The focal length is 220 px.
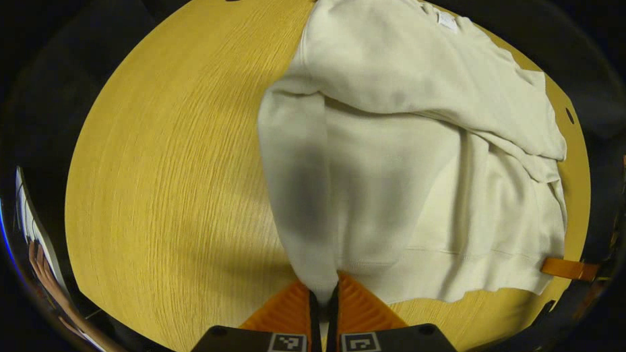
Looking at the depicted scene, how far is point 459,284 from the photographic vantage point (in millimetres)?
148

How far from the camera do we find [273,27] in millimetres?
196

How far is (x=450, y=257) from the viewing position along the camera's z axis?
0.16 metres

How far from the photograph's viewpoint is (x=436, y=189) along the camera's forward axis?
0.17 metres

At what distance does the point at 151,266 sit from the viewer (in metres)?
0.14

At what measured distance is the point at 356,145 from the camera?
0.528 ft

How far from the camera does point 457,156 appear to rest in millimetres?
177
